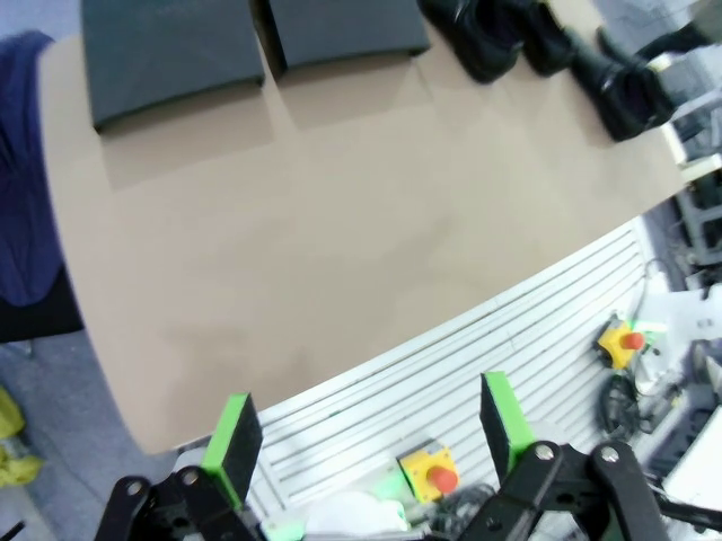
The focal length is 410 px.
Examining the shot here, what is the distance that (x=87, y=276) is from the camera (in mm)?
408

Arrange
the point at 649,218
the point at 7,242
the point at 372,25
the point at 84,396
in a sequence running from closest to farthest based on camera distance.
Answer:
the point at 372,25 < the point at 7,242 < the point at 84,396 < the point at 649,218

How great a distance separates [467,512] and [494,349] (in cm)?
30.3

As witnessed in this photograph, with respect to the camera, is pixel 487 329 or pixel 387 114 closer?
pixel 387 114

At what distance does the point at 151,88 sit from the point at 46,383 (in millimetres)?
1231

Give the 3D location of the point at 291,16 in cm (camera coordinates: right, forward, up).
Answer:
(-8.7, 43.3, 32.5)

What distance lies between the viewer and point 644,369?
79.7 centimetres

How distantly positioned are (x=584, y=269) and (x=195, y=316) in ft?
2.489

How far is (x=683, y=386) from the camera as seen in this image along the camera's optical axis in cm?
83.8

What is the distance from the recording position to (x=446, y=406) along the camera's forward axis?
0.666 metres

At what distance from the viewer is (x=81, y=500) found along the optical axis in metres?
1.045

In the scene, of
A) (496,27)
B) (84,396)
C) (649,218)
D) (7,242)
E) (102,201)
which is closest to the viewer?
(102,201)

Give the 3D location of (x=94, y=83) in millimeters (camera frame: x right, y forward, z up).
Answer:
(-310, 365, 224)

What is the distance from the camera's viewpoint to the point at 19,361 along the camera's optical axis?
1051 mm

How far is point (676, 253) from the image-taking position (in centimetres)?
215.6

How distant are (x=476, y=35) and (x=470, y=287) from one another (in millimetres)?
380

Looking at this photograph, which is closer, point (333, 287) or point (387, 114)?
point (333, 287)

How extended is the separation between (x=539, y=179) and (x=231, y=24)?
0.509 metres

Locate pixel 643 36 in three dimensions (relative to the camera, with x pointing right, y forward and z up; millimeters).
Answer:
(2393, 2442, 2046)

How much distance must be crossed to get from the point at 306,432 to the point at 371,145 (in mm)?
433

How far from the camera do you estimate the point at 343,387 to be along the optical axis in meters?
0.625

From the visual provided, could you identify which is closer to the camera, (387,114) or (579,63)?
(387,114)

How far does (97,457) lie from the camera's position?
1.094 metres
